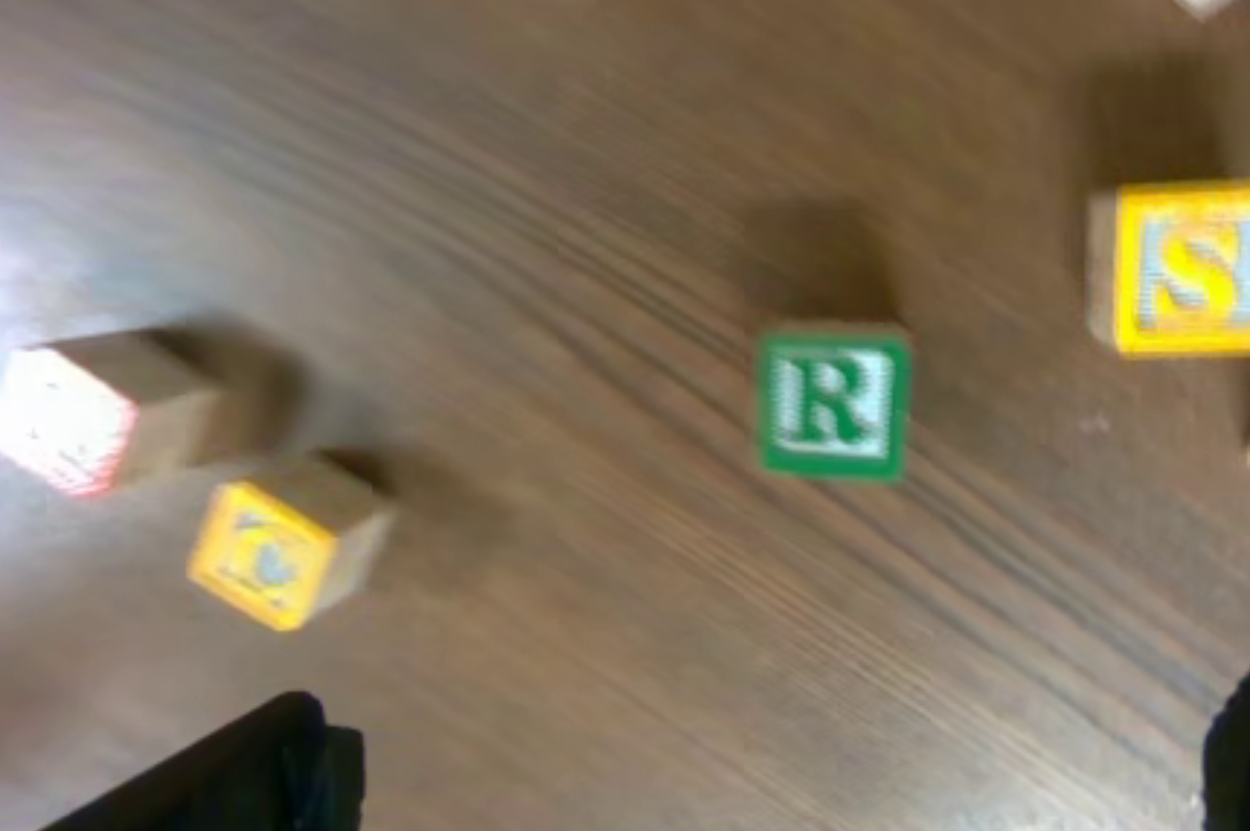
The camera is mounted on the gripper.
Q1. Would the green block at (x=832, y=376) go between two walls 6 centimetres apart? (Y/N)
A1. Y.

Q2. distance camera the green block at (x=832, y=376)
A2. Approx. 19.9 centimetres.

